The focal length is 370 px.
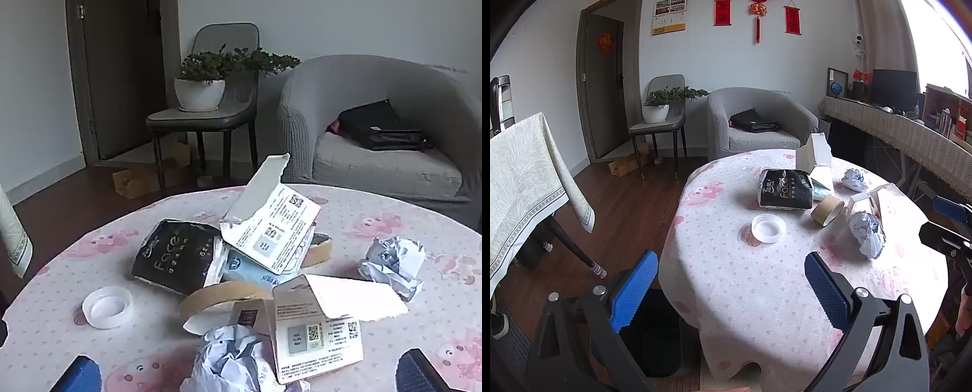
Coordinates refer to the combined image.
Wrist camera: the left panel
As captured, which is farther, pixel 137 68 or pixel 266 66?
pixel 137 68

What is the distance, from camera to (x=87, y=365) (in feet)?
0.291

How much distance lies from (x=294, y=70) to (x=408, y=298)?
118.0cm

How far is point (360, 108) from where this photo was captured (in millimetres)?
1420

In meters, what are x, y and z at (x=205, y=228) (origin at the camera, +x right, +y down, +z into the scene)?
(-0.027, 0.026, 0.287)

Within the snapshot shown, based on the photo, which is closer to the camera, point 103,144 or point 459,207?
point 459,207

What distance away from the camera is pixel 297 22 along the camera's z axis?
1567 millimetres

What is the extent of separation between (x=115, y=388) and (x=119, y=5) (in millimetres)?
2806

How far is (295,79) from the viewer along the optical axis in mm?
1212

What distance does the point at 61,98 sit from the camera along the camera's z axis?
218.6cm

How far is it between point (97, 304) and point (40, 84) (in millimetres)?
2250

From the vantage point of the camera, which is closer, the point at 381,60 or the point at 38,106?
the point at 381,60

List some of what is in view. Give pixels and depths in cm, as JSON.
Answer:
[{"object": "grey armchair", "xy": [390, 166], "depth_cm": 104.9}, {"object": "tissue pack", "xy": [177, 258], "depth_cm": 27.4}, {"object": "printed box", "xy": [318, 342], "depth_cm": 18.8}, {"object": "lid", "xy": [107, 308], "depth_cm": 25.9}, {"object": "plant", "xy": [209, 66], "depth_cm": 136.9}]

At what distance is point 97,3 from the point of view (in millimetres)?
2213

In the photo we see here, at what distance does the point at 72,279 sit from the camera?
305 mm

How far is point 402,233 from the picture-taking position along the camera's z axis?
35.8 centimetres

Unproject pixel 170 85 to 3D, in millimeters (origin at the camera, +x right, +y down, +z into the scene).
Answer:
(-597, -948, 3004)

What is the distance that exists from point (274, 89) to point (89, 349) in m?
1.633
